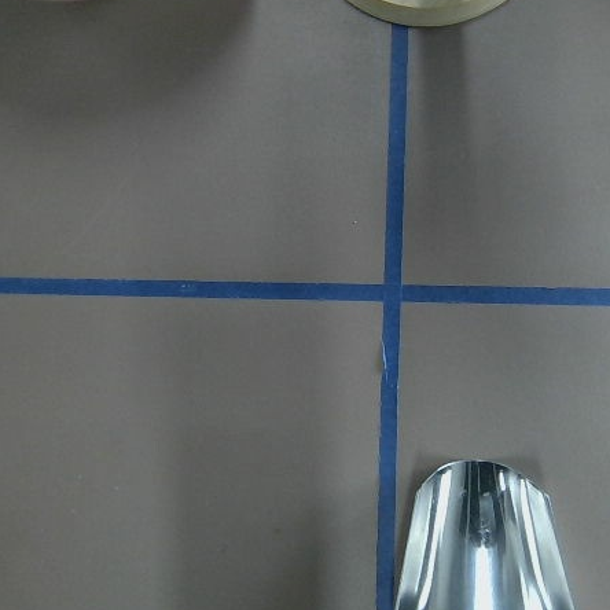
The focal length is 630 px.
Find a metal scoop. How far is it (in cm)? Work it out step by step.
Location: (484, 587)
Endpoints: (405, 555), (559, 555)
Size in pixels = 559 - 405 = 154 px
Real size: about 8.1 cm
Depth = focal length * real size / size in pixels = 630 * 8.1 / 154 = 33.1 cm
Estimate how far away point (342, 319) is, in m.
0.366
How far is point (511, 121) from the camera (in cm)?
36.4
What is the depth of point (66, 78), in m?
0.383
